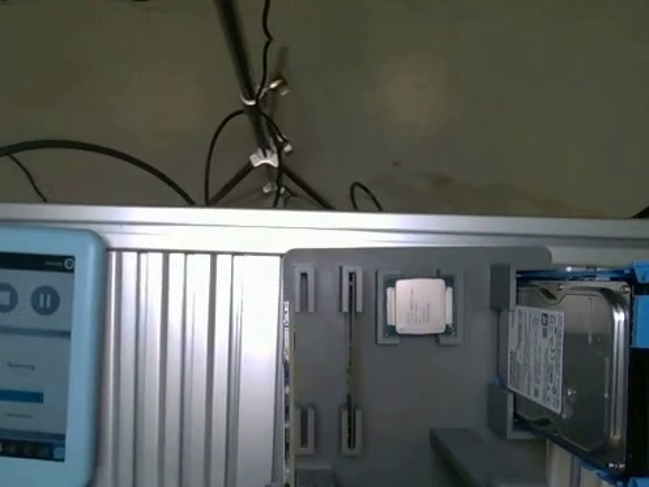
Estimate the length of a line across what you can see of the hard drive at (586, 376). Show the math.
Actual size: about 10.1 cm
Edge pixels: (584, 459), (589, 280)
Apparent size = sqrt((589 - 584)^2 + (459 - 280)^2) = 179 px
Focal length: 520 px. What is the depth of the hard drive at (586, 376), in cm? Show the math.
Depth = focal length * actual size / apparent size = 520 * 10.1 / 179 = 29.3 cm
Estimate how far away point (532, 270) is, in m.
0.36
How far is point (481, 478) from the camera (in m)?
0.30
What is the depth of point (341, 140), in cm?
122.9
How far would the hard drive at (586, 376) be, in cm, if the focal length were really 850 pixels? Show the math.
Depth = focal length * actual size / apparent size = 850 * 10.1 / 179 = 48.0 cm
